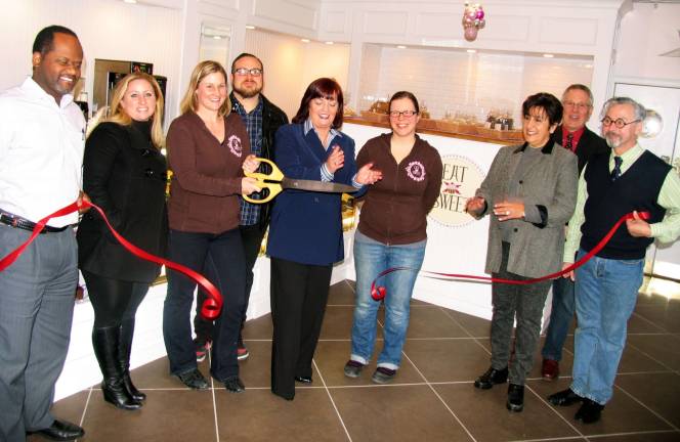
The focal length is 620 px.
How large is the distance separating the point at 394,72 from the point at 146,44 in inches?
141

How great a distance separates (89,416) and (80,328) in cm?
40

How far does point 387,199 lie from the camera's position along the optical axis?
3.13m

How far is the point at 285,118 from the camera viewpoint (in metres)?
3.31

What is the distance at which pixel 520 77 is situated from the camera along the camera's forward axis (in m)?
7.52

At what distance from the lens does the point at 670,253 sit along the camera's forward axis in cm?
688

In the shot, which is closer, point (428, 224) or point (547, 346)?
point (547, 346)

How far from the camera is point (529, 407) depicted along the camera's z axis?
3191 mm

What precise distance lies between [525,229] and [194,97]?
168 centimetres

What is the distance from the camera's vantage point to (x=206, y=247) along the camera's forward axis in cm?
281

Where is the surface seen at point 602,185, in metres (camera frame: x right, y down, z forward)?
(1.25, -0.17, 2.94)

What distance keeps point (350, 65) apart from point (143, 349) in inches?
212

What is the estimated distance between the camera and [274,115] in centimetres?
323

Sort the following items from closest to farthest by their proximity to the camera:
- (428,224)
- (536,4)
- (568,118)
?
(568,118)
(428,224)
(536,4)

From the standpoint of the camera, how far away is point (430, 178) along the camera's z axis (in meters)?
3.12

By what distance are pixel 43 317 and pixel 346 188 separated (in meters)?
1.31

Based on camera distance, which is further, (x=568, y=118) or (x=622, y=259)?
(x=568, y=118)

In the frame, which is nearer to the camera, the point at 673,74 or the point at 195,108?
the point at 195,108

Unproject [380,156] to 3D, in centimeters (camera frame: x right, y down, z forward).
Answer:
(20, -33, 311)

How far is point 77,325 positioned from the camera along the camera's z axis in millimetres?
2789

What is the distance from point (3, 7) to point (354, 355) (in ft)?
11.4

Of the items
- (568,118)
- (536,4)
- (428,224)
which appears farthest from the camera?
(536,4)

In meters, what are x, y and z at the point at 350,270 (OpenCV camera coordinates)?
(0.09, 0.41, 5.10)
